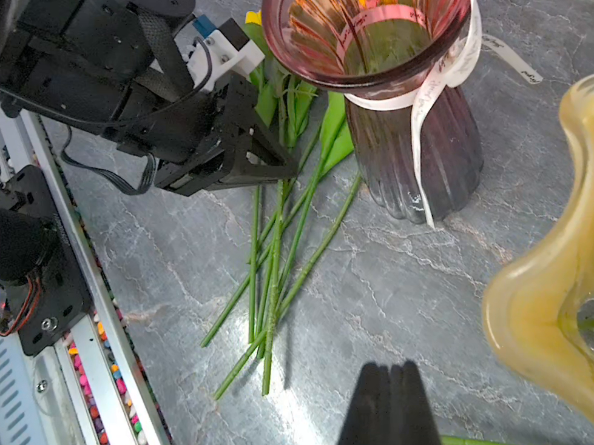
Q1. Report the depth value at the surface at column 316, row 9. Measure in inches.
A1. 7.7 inches

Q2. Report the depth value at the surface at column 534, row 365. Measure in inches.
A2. 4.0 inches

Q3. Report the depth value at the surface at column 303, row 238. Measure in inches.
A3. 15.3 inches

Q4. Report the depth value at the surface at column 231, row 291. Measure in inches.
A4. 16.0 inches

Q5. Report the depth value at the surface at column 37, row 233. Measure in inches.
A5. 19.0 inches

